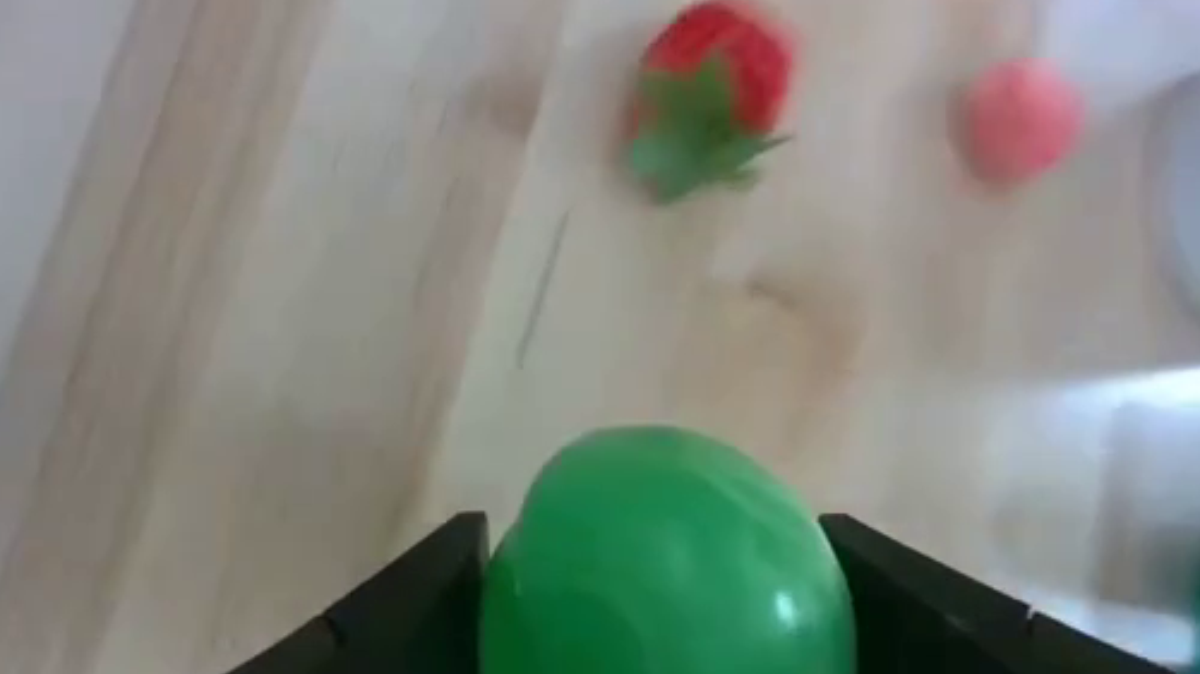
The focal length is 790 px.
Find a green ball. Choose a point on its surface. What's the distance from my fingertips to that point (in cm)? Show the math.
Where the fingertips would meet: pixel (674, 550), depth: about 10.9 cm
Green ball: pixel (668, 632), depth: about 7.8 cm
Forward = object depth - fingertip depth = 7.8 - 10.9 = -3.1 cm
Right of the fingertips: about -0.4 cm
Down from the fingertips: about 0.3 cm
Straight-line distance = sqrt(forward^2 + right^2 + down^2) = sqrt((-3.1)^2 + (-0.4)^2 + 0.3^2) = 3.1 cm
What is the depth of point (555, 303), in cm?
16.1
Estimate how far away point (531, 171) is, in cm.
16.1
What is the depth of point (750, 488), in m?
0.087
